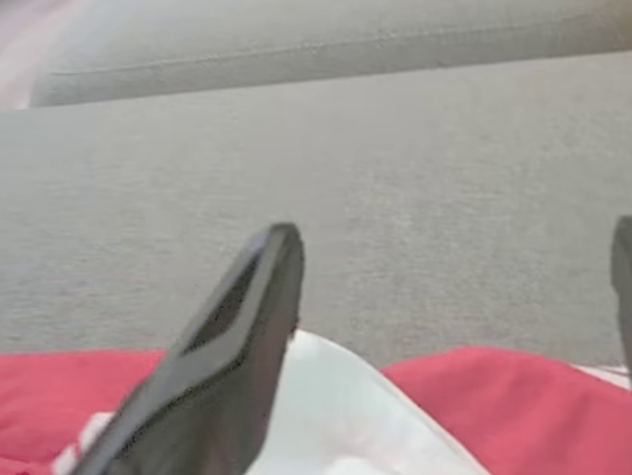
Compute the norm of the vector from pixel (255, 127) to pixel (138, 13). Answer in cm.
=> approx. 35.6 cm
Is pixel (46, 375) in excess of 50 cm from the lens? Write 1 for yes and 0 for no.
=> 0
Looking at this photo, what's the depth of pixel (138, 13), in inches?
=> approx. 28.4 in
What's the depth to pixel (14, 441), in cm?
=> approx. 25.1 cm
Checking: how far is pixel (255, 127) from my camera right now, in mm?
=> approx. 421 mm
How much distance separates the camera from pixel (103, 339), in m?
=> approx. 0.298 m
